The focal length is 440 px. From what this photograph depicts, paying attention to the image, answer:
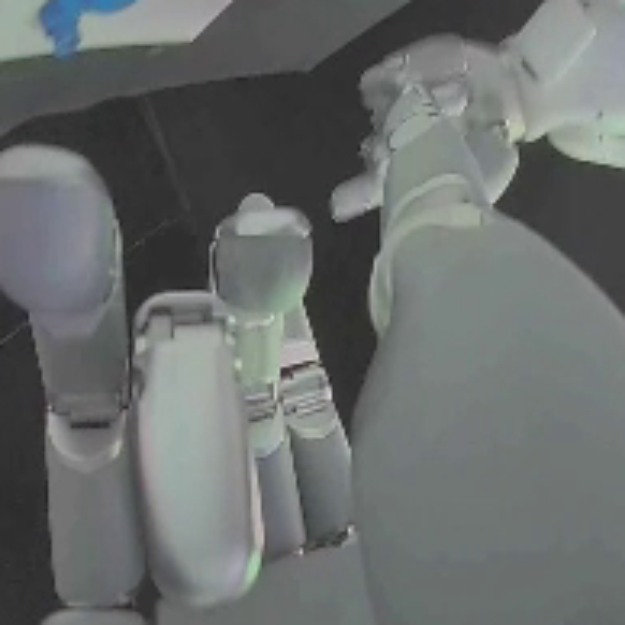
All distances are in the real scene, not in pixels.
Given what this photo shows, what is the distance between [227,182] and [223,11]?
1.959 ft

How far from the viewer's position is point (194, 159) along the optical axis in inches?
35.05

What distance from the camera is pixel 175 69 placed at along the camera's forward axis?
39.5 cm

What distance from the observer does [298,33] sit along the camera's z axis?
49.8 centimetres

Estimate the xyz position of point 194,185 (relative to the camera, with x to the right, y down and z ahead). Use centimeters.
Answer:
(-25.6, -21.6, 90.8)

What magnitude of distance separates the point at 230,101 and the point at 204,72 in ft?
1.438

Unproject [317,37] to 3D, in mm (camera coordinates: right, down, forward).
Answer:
(0, -304, 553)

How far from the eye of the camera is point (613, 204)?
0.940 metres

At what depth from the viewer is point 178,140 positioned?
87.1 cm

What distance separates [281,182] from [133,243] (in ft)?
1.086

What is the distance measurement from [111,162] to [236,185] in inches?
10.56

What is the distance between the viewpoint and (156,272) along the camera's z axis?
0.845 meters

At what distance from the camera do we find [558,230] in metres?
0.982

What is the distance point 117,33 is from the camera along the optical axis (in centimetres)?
26.6

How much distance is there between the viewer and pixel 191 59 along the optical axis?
0.396 meters

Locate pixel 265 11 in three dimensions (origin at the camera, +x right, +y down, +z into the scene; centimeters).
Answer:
(-5.1, -23.0, 37.9)
